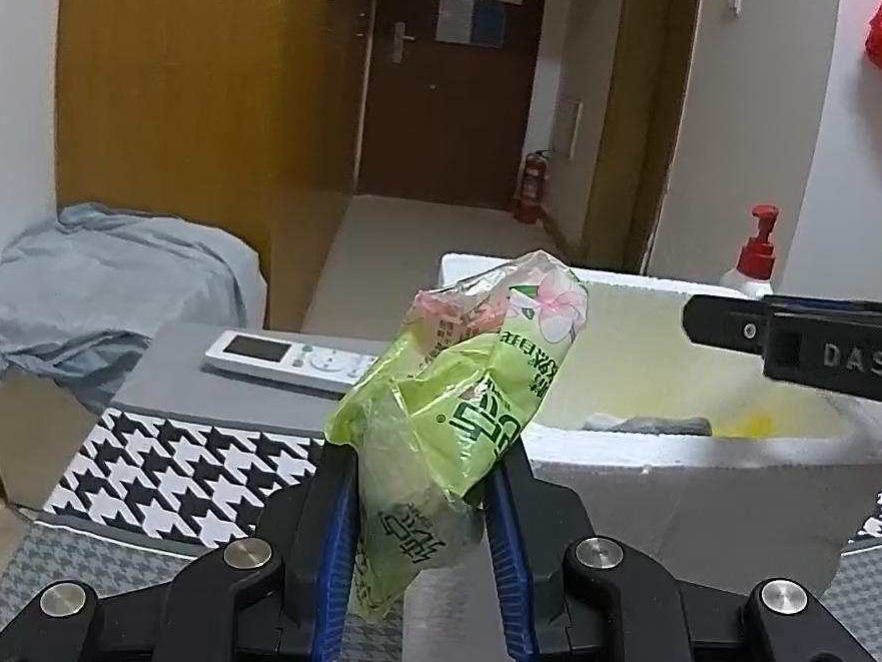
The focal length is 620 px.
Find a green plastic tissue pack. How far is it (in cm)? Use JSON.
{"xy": [479, 350], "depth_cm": 11.3}
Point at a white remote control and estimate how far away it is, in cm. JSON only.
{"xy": [317, 368], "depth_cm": 48.1}
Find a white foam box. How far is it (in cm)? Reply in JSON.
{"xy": [735, 508], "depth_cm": 17.4}
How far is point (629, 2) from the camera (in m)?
2.539
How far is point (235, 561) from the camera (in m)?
0.077
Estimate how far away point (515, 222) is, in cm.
381.1
